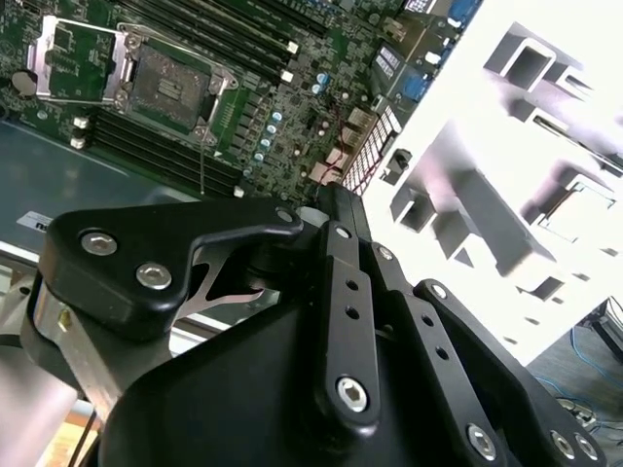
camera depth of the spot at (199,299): 0.10 m
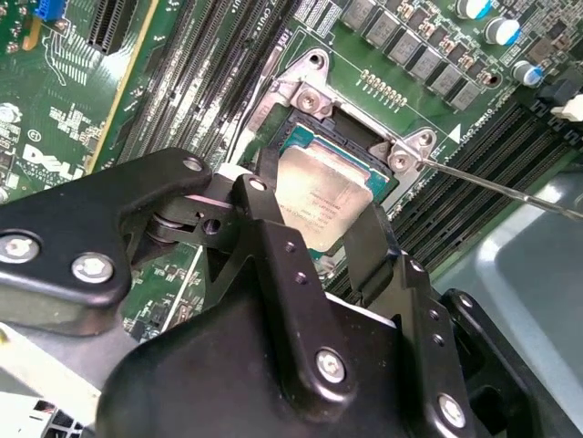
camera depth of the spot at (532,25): 0.13 m
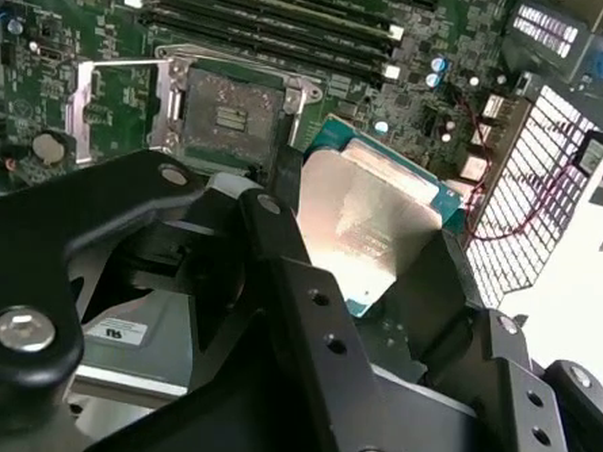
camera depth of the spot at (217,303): 0.11 m
